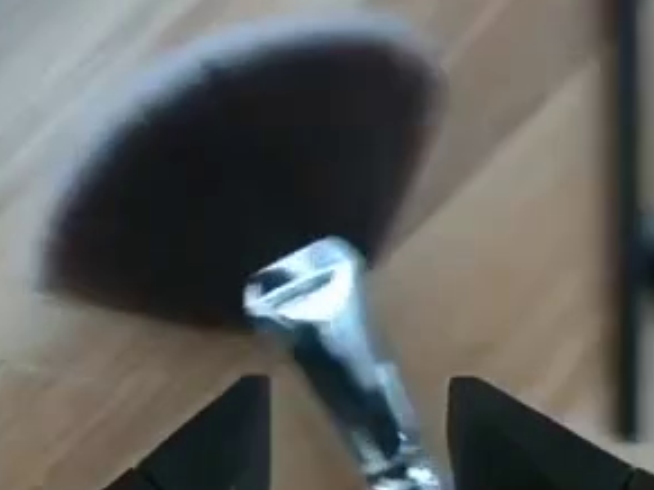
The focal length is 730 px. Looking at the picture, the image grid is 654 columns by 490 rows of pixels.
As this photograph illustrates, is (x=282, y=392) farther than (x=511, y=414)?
Yes

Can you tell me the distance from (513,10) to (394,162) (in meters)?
0.036

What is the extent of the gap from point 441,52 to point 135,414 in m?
0.082

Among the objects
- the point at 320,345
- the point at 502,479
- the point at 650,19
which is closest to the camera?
the point at 502,479

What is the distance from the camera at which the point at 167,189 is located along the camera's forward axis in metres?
0.118

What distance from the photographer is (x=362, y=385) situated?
11.8 cm

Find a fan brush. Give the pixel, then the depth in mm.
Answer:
(318, 313), 117 mm

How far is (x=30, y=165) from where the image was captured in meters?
0.119

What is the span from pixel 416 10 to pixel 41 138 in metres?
0.069

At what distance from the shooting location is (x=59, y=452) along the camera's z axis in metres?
0.118

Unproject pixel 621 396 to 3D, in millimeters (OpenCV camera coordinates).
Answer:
(54, 28, 134)

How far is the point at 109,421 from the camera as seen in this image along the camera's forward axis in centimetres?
11.9

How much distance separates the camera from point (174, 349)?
0.119 metres

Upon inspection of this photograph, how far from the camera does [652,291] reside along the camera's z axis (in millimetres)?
136

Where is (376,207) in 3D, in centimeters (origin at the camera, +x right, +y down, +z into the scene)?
(0.8, -0.6, 12.5)

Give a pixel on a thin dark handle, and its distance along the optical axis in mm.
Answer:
[623, 142], 137 mm

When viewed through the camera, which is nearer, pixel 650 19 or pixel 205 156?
pixel 205 156

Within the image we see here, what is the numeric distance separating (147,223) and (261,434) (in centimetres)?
4.5

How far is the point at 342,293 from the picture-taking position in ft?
0.388
